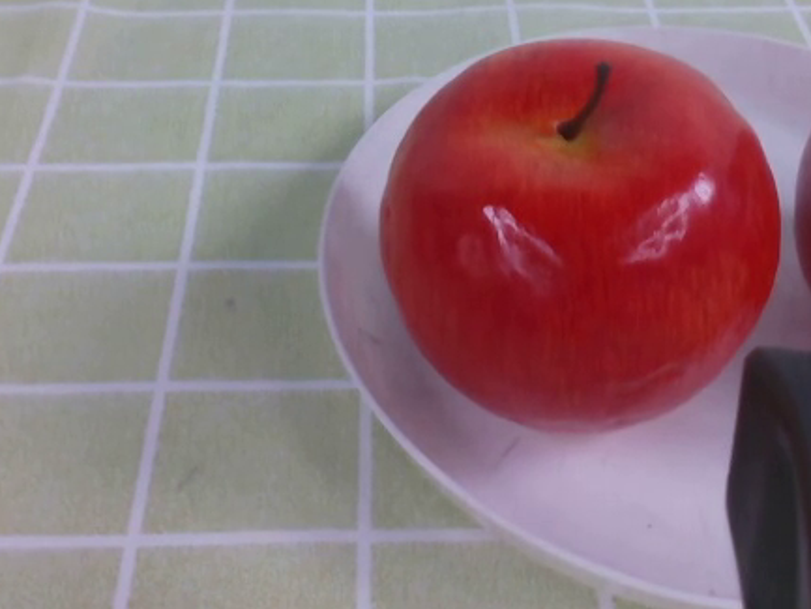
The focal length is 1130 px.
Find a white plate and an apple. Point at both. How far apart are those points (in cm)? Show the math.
White plate: at (620, 510), depth ~ 23.9 cm
Apple: at (579, 216), depth ~ 20.7 cm
Offset in the image plane ~ 6.4 cm
Depth offset = 23.9 - 20.7 = 3.2 cm
Straight-line distance = sqrt(offset in the image plane**2 + depth offset**2) = sqrt(6.4**2 + 3.2**2) = 7.2 cm
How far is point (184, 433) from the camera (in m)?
0.258
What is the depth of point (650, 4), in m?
0.388
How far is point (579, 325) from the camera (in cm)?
20.7
